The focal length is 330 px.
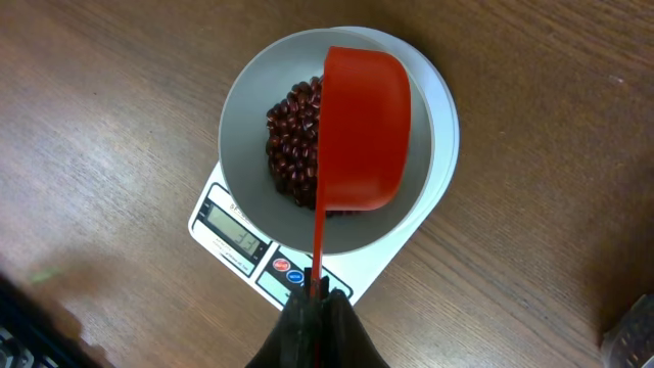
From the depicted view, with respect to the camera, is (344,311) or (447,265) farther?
(447,265)

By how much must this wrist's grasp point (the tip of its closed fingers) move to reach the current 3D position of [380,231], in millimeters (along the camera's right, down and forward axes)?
(30, -9, 83)

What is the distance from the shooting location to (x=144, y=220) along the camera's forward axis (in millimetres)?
323

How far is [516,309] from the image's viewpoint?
0.788 ft

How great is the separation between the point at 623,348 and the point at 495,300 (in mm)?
72

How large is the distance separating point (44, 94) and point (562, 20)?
1.507 feet

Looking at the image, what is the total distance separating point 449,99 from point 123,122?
0.291 metres

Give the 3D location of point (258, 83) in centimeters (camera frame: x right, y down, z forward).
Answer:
(-3.9, -5.8, 19.3)

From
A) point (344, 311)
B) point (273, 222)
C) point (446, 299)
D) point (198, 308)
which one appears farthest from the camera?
point (198, 308)

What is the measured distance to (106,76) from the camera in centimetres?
31.3

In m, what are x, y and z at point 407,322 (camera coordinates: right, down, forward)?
(0.066, 0.111, 0.264)

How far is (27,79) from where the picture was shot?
34.1 cm

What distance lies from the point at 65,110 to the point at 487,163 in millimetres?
395

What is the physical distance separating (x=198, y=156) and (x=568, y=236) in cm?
29.5

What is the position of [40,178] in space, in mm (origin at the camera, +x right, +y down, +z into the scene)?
(-306, -6, 354)

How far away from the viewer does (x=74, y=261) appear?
35.7 cm

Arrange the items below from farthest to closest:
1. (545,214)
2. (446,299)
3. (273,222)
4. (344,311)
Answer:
(446,299), (545,214), (273,222), (344,311)

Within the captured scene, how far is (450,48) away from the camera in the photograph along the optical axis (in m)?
0.231

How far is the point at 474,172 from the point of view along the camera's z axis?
9.32 inches

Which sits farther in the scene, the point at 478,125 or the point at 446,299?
the point at 446,299

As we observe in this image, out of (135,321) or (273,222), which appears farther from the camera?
(135,321)

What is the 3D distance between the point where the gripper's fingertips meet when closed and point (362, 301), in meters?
0.190

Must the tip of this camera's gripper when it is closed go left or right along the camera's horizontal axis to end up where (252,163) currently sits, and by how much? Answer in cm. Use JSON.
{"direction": "left", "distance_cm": 4.5}

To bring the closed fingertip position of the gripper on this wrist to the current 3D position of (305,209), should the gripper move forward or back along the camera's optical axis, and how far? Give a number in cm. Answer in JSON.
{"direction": "forward", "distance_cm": 12.3}

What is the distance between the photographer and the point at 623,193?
8.43 inches

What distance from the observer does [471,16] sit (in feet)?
0.738

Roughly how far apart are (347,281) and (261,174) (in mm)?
105
